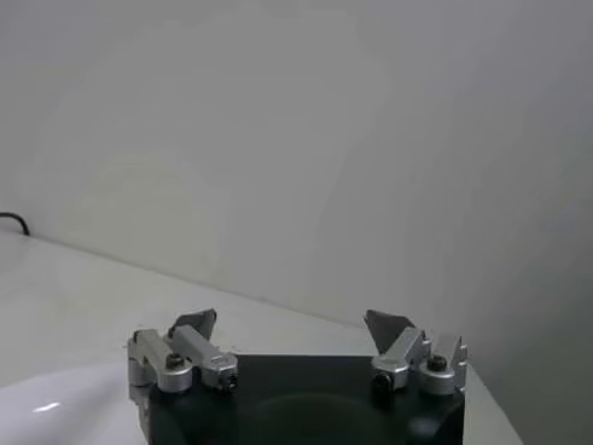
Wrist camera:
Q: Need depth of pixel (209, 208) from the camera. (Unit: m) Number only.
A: 0.525
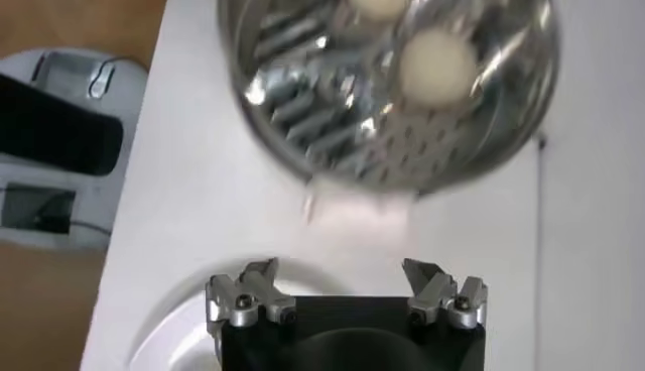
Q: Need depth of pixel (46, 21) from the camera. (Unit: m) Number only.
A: 1.162
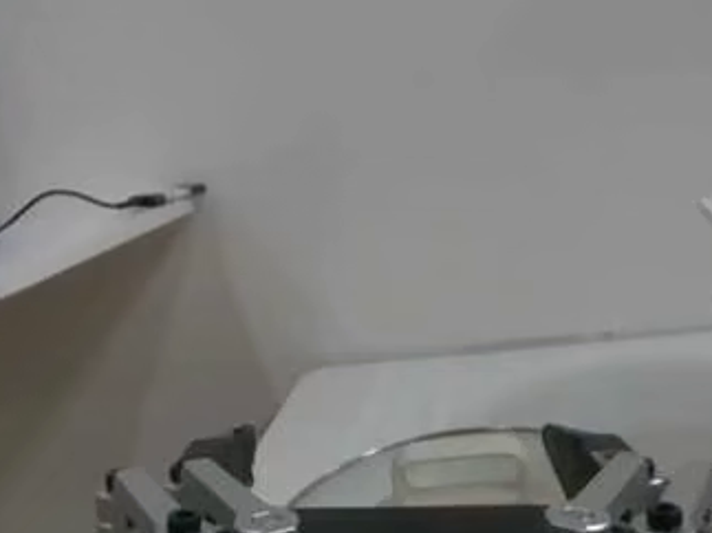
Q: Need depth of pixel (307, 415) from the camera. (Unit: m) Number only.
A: 0.690
